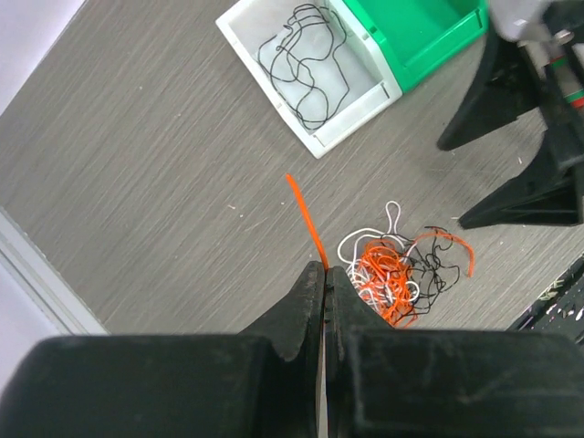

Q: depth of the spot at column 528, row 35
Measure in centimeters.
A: 16.5 cm
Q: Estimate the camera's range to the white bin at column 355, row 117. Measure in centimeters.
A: 43.3 cm
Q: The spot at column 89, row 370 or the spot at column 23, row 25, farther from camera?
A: The spot at column 23, row 25
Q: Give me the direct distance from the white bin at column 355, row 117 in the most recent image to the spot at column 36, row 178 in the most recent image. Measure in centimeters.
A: 47.2 cm
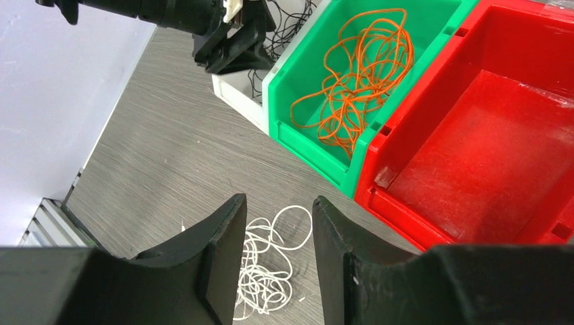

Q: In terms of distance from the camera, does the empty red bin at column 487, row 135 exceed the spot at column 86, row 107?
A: No
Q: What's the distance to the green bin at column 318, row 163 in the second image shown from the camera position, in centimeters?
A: 28.2 cm
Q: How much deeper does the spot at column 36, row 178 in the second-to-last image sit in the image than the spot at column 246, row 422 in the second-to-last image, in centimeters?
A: 56.8 cm
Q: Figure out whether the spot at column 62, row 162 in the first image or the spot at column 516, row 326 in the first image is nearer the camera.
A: The spot at column 516, row 326 in the first image
